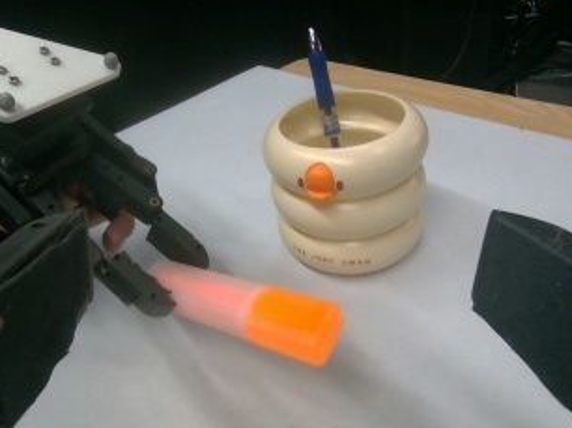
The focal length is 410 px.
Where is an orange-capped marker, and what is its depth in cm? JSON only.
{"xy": [286, 320], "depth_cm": 16.7}
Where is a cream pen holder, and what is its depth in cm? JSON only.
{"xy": [346, 189], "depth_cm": 22.9}
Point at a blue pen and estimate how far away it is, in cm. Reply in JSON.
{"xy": [324, 96], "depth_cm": 27.9}
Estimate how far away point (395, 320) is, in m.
0.25
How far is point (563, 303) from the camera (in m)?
0.07
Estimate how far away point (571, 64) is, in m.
1.69
